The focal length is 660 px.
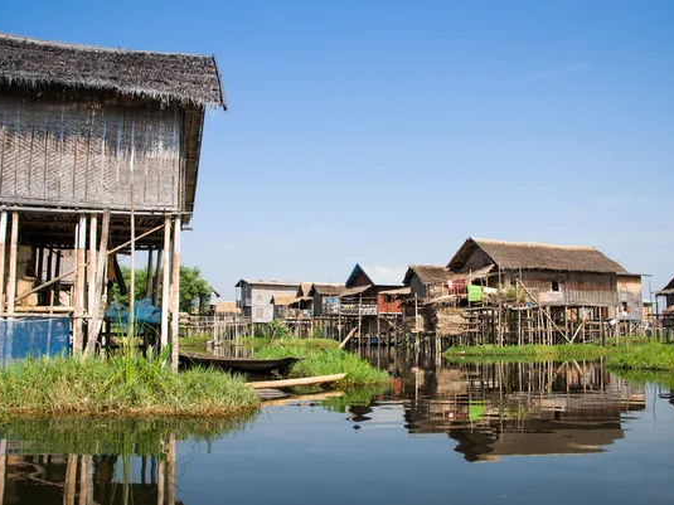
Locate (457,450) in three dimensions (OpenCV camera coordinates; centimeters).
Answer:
(145, 238, 790)

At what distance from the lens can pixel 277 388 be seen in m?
14.2

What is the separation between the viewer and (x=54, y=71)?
39.9ft

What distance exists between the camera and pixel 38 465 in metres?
6.62

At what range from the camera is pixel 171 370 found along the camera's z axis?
1089 centimetres

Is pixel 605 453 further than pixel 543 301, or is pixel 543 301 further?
pixel 543 301

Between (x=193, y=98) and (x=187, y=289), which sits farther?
(x=187, y=289)

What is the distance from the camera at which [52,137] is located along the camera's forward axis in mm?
12652

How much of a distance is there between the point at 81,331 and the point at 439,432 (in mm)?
6804

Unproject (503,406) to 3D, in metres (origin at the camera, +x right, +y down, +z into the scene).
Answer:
(3.01, 2.78, 11.88)

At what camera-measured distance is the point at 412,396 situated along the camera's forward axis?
44.7ft

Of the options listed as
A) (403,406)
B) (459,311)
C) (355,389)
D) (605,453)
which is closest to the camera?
(605,453)

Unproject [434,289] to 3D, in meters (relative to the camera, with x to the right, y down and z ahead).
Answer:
(5.30, 2.00, 35.91)

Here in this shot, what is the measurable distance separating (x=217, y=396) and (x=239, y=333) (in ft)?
124

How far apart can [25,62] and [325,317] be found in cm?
2794

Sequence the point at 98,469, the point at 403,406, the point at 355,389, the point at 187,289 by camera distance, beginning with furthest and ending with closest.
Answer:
the point at 187,289, the point at 355,389, the point at 403,406, the point at 98,469

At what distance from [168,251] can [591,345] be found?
2380cm

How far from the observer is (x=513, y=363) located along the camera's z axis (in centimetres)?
2461

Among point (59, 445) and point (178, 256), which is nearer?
point (59, 445)

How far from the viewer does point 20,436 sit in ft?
26.1

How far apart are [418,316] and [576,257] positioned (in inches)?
389

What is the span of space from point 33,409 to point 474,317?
27101mm

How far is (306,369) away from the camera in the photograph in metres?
16.1
